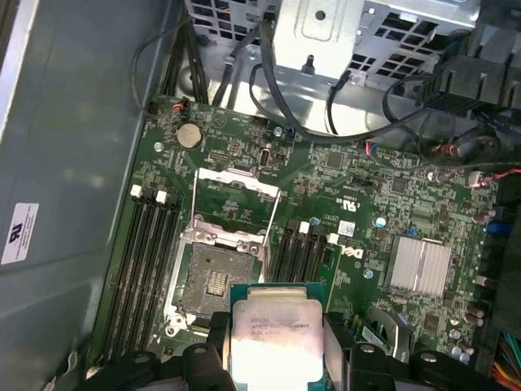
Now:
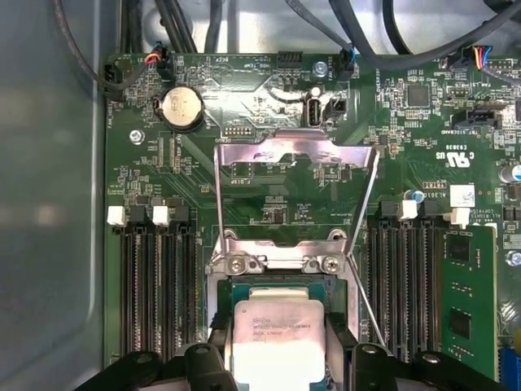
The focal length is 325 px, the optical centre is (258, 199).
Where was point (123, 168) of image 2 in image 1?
[146, 163]
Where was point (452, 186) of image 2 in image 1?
[341, 221]
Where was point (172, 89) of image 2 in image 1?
[186, 124]
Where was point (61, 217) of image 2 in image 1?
[107, 184]
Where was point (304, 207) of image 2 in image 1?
[248, 212]
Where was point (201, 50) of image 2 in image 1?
[211, 100]
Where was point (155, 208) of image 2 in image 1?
[159, 191]
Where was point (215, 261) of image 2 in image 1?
[186, 231]
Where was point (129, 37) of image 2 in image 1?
[168, 82]
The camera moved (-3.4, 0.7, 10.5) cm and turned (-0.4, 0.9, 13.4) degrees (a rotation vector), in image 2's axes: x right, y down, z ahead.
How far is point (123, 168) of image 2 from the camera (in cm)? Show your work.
In image 1: (146, 163)
Lens distortion: small
Without the rotation = (146, 163) rotated by (0.4, -0.9, -13.4) degrees = (135, 188)
Disparity in y = 188 - 168 = 20 px
Pixels from centre = 188 - 199 = -11 px
Depth = (focal length · move down - pixels from centre · move ahead) / disparity = (325 · 0.7 - (-11) · 10.5) / 20 = (227.5 - (-115.5)) / 20 = 343 / 20 = 17.1 cm
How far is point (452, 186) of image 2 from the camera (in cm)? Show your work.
In image 1: (341, 221)
Lens distortion: small
Without the rotation = (341, 221) rotated by (0.4, -0.9, -13.4) degrees = (338, 200)
Disparity in x = 338 - 452 = -114 px
Pixels from centre = 338 - 258 = 80 px
Depth = (focal length · move right - pixels from centre · move ahead) / disparity = (325 · (-3.4) - 80 · 10.5) / (-114) = (-1105 - 840) / (-114) = -1945 / (-114) = 17.1 cm
